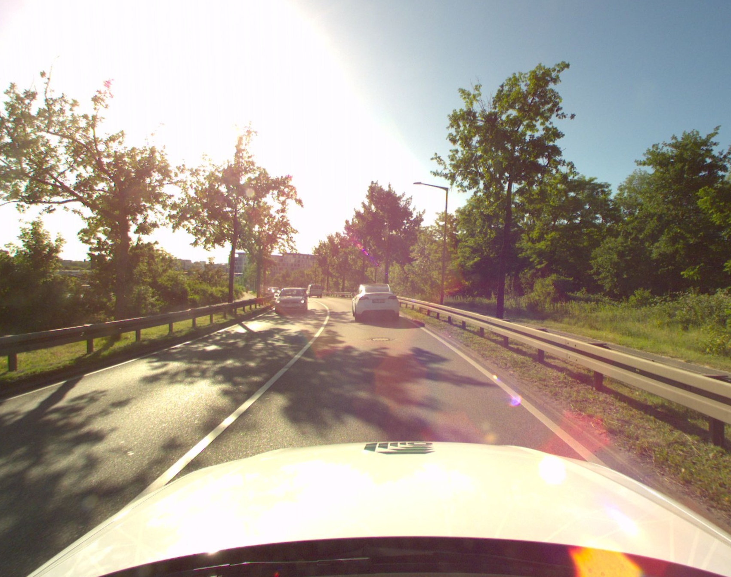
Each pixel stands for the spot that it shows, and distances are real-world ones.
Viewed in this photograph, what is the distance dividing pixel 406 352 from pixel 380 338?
8.61 ft

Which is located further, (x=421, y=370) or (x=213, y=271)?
(x=213, y=271)

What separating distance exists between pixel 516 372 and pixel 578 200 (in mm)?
34305

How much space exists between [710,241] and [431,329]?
15.9 metres

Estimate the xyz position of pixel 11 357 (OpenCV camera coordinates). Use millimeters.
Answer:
(-6114, 1189, 7725)

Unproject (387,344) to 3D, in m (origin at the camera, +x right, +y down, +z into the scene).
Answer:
(0.60, 1.42, 10.81)

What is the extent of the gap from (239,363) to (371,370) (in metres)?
2.93

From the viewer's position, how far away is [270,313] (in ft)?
77.7

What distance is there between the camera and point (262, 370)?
7733 millimetres

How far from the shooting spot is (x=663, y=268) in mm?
20563

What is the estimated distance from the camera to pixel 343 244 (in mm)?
58001

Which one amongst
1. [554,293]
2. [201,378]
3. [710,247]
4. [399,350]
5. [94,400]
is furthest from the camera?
[554,293]

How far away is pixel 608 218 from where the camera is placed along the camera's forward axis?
119ft

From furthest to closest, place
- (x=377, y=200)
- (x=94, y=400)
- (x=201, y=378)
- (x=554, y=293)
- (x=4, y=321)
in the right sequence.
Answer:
(x=377, y=200) > (x=554, y=293) > (x=4, y=321) > (x=201, y=378) > (x=94, y=400)

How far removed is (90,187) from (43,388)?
6.37 metres

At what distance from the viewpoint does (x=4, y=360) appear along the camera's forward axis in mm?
8432

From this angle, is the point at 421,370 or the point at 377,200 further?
the point at 377,200

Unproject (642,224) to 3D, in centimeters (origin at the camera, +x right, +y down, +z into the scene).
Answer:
(1584, -361, 2270)

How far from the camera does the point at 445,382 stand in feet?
21.1

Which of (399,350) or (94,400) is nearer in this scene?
(94,400)

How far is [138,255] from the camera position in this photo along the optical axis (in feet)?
73.6

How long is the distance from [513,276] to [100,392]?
1218 inches

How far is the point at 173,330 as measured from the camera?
13.8 metres
